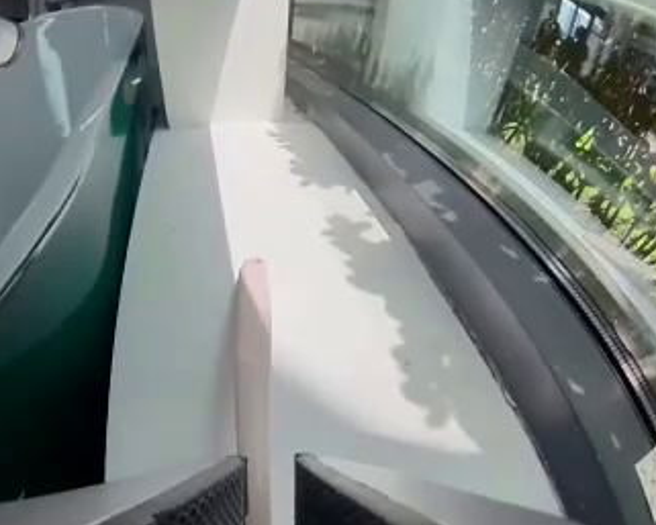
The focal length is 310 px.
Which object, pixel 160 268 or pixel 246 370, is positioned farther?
pixel 160 268

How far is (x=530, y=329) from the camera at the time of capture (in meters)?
0.20

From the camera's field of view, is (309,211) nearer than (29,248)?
No

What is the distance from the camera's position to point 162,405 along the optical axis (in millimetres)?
158

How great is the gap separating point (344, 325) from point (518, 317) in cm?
12.3

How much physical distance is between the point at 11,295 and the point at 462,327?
312 millimetres

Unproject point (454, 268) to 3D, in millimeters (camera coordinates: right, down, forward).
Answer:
(106, 4, 260)

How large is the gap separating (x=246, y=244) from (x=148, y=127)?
38.8 centimetres

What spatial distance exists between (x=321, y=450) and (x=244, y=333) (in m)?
0.09

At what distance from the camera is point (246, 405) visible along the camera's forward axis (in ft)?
0.54

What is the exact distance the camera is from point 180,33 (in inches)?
15.39

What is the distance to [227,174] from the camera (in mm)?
369

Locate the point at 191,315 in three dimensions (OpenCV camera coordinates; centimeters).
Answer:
(-10.0, 3.8, 21.1)

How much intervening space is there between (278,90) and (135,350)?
487 mm

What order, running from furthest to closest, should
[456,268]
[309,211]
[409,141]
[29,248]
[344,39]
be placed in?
[344,39] > [409,141] > [309,211] > [456,268] > [29,248]

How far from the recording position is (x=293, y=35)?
1028 millimetres

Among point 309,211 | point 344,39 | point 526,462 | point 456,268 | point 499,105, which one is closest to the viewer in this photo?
point 526,462

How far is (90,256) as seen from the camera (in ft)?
0.68

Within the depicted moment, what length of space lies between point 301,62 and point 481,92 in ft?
1.40

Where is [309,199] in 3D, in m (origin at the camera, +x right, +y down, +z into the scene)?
(-0.019, -0.071, 0.351)

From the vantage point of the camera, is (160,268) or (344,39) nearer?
(160,268)

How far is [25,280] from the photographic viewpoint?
12.5 cm

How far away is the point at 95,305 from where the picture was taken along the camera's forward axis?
20.9 cm
